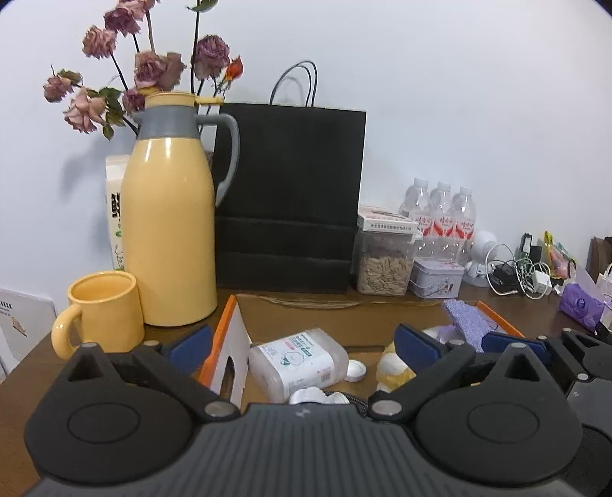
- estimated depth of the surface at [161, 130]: 12.0 in
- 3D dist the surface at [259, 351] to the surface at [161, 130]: 11.4 in
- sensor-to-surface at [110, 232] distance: 15.4 in
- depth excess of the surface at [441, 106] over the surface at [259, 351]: 10.7 in
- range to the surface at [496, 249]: 23.1 in
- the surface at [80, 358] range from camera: 2.7 in
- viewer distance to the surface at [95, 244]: 22.3 in
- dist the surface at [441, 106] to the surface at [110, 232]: 28.4 in
